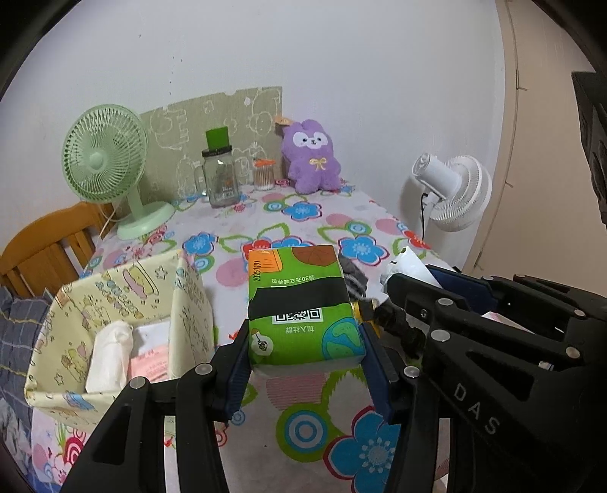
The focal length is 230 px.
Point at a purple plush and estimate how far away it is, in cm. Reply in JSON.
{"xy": [315, 168], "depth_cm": 52.5}
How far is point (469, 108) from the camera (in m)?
0.633
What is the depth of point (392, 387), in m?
0.067
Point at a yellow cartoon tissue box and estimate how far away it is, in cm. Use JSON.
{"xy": [154, 288], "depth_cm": 21.3}
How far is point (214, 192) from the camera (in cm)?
48.4
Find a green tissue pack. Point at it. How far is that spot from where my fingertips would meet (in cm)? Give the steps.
Where the fingertips would meet: at (305, 326), depth ~ 13.1 cm
Green tissue pack: at (302, 324), depth ~ 10.3 cm
Forward = object depth - fingertip depth = 10.3 - 13.1 = -2.8 cm
Right of the fingertips ~ -0.1 cm
Down from the fingertips ~ -0.8 cm
Distance = sqrt(forward**2 + right**2 + down**2) = sqrt((-2.8)**2 + (-0.1)**2 + (-0.8)**2) = 2.9 cm
